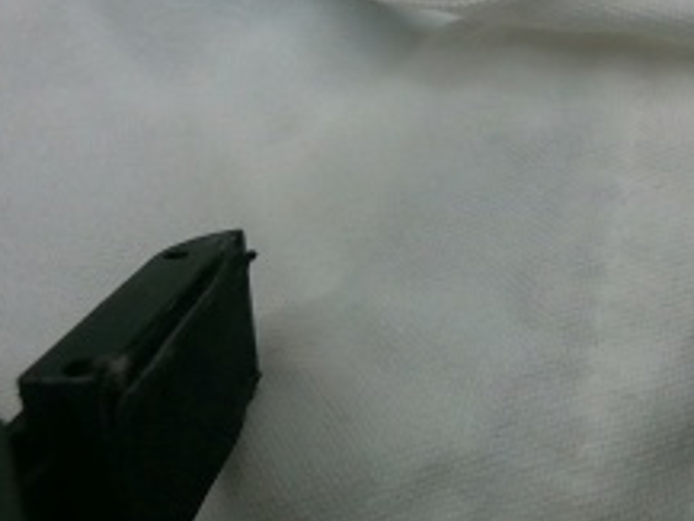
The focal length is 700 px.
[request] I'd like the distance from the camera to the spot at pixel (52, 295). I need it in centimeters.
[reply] 14.0 cm.
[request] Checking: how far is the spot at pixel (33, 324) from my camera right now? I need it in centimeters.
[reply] 13.7 cm.
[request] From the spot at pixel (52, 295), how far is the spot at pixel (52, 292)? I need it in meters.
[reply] 0.001 m.
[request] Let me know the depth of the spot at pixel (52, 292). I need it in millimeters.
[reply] 141 mm.
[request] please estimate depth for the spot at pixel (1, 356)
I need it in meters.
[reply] 0.134 m.
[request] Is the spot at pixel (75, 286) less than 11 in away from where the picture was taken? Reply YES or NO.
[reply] YES.
